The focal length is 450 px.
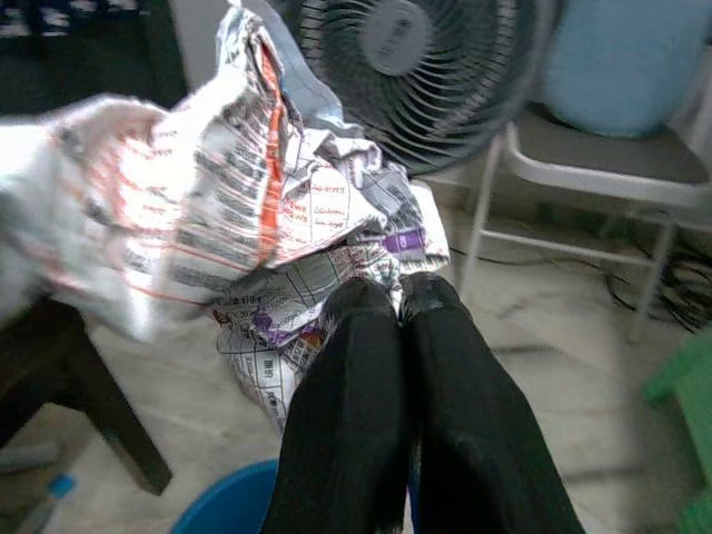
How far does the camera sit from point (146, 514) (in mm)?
765

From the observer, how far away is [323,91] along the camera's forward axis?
0.423ft

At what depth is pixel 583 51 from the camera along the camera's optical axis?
0.908 metres

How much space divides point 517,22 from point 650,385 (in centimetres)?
82.5

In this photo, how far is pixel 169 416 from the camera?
0.867 metres

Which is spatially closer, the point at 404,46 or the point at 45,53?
the point at 404,46

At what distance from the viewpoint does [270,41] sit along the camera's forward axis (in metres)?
0.118

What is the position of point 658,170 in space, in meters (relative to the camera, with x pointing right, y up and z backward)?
(0.560, 0.173, -0.835)

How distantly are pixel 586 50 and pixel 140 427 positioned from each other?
106.7 cm

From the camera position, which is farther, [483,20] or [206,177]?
[483,20]

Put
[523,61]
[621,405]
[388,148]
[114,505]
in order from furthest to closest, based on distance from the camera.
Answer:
[621,405], [114,505], [388,148], [523,61]

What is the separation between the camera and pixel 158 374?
36.37 inches

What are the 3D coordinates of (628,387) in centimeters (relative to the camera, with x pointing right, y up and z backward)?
(56.1, -25.6, -92.9)

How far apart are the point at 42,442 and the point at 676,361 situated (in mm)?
1198

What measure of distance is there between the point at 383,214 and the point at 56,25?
3.226 feet

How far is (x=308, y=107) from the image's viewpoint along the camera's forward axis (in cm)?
11.9

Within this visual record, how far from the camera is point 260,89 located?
0.352 ft

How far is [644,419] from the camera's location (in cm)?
88.4

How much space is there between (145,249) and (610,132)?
41.74 inches

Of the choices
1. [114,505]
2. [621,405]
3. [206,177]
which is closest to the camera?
[206,177]

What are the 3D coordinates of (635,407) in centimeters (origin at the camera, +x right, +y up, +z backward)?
(55.9, -28.8, -90.1)

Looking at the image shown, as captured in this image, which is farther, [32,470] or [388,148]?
[32,470]

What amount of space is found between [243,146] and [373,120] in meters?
0.371
